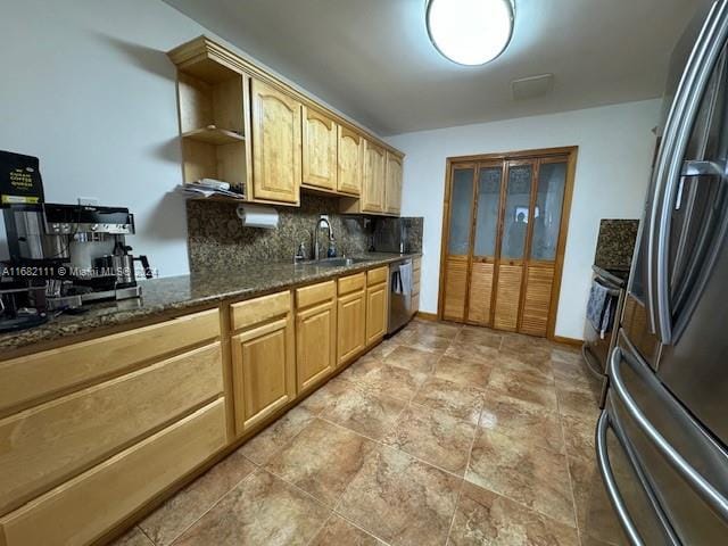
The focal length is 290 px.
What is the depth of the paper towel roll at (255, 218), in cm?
194.9
